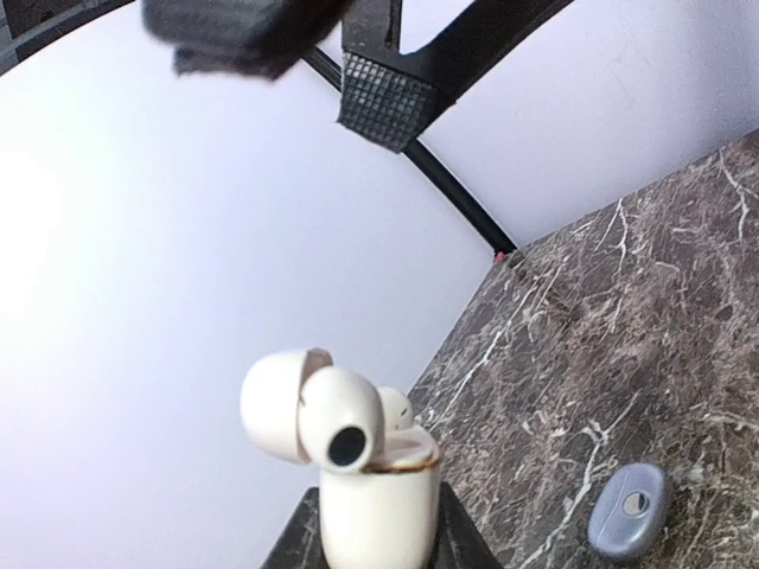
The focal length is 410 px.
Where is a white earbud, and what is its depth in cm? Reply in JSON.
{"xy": [340, 420], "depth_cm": 5.7}
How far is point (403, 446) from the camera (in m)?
0.065
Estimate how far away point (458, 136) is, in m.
0.721
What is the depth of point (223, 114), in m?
0.651
